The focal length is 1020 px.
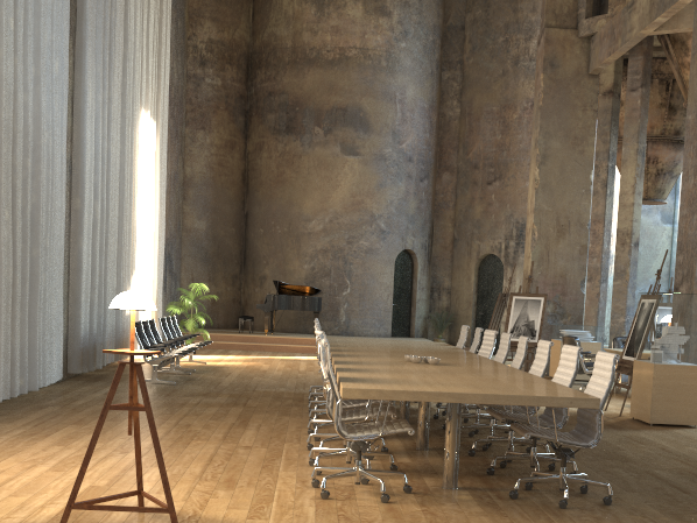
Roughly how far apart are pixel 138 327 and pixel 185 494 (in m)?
8.04

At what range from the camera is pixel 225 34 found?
26.8 metres

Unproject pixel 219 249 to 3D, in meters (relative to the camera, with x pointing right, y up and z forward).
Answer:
(-3.28, 0.26, 26.61)

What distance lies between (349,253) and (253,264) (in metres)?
2.72

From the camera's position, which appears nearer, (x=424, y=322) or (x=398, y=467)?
(x=398, y=467)

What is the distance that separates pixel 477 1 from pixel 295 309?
964 centimetres

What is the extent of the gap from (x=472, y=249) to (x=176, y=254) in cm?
764

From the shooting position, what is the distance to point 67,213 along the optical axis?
14016 mm

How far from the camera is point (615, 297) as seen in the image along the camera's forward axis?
18.7 metres

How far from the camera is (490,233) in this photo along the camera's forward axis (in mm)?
26646

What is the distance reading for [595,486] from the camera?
738 cm

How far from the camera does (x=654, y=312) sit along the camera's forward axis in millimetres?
49993

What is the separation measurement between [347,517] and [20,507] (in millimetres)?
1900

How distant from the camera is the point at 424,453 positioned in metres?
8.66

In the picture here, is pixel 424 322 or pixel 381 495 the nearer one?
pixel 381 495

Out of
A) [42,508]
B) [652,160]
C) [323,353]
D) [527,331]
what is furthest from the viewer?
[652,160]

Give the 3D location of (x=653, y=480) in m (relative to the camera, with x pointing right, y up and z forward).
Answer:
(2.38, -1.70, 7.75)

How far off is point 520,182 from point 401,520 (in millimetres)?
21028

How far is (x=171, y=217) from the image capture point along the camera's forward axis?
947 inches

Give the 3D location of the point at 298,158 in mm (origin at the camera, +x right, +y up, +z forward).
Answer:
(-1214, 2502, 26102)

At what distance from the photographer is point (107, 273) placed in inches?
617

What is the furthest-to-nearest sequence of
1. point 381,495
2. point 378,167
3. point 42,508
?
point 378,167 → point 381,495 → point 42,508

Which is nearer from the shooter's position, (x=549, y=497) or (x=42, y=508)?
(x=42, y=508)
